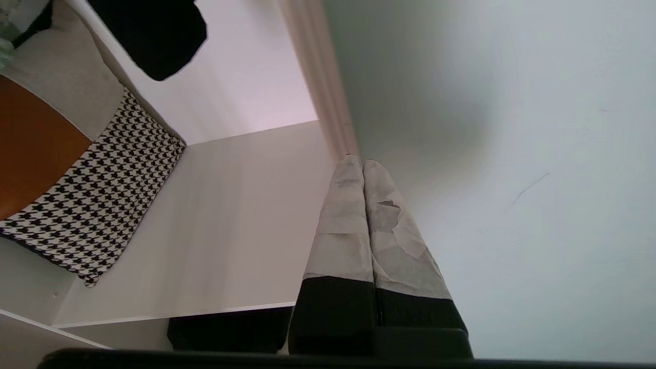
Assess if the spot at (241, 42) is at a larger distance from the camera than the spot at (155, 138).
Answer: no
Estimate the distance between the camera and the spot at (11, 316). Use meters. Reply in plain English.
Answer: Depth: 0.591 meters.
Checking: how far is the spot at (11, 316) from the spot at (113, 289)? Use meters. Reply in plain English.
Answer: ~0.157 meters
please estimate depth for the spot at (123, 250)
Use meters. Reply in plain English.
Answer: 0.721 meters.
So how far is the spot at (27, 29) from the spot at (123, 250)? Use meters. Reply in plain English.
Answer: It's about 0.465 meters.
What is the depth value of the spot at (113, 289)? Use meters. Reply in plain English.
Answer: Estimated at 0.670 meters.
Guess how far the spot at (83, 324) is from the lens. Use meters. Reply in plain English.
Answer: Around 0.626 meters.
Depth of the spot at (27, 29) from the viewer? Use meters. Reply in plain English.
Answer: It's 0.611 meters away.
